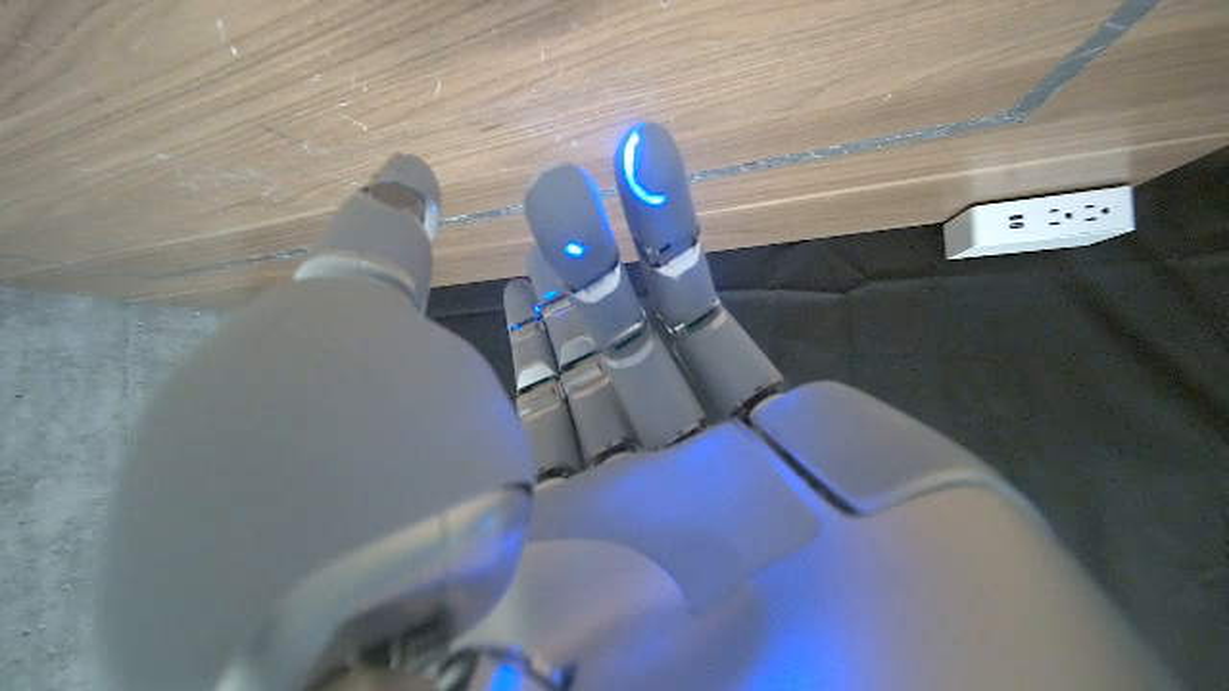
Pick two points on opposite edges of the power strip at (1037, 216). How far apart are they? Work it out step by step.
Real span: about 5.1 cm
Endpoints: (1035, 199), (1042, 248)
Apparent span = sqrt((1042 - 1035)^2 + (248 - 199)^2) = 49 px
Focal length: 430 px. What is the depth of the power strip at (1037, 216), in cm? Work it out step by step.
Distance from the camera = focal length * real span / apparent span = 430 * 5.1 / 49 = 44.8 cm
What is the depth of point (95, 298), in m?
0.737
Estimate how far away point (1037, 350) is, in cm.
52.2
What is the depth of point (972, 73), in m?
0.261
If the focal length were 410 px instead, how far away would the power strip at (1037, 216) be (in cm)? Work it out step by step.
Distance from the camera = focal length * real span / apparent span = 410 * 5.1 / 49 = 42.7 cm
